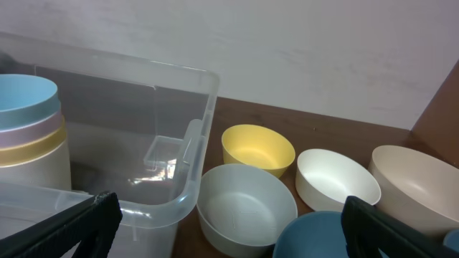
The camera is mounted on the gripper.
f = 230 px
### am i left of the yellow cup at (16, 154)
Nope

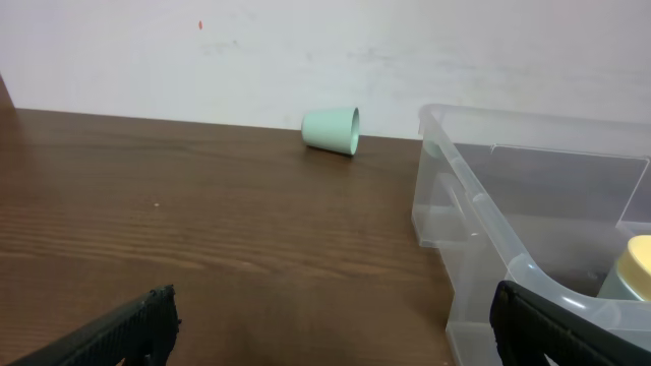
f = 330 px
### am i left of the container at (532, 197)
Yep

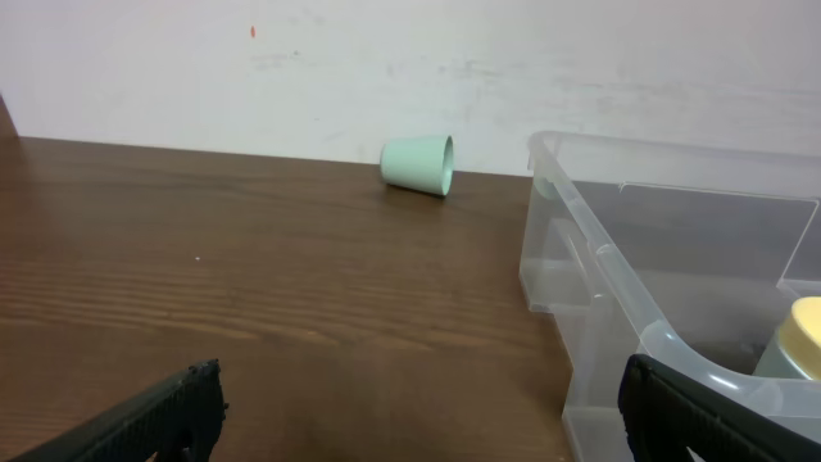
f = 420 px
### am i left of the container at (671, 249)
Yep

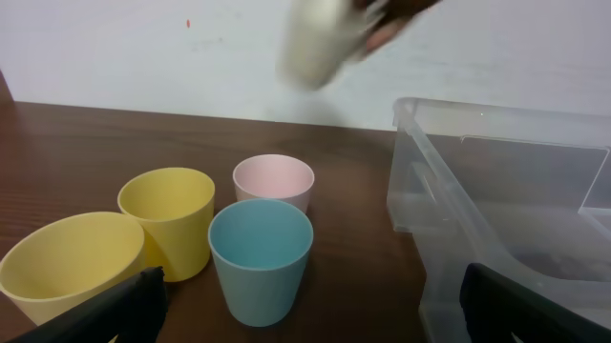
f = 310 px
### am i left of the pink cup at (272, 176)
Nope

